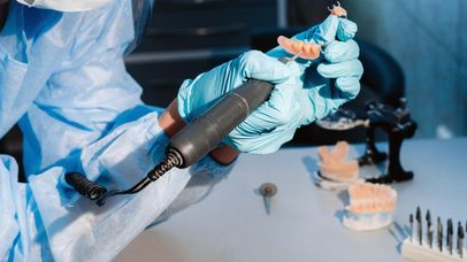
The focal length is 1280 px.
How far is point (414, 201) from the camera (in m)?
1.618
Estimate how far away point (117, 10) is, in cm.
163.6
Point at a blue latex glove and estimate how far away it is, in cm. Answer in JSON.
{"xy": [265, 116], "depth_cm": 138.9}
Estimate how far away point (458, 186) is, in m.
1.646
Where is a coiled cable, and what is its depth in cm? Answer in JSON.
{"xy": [105, 193], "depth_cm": 144.5}
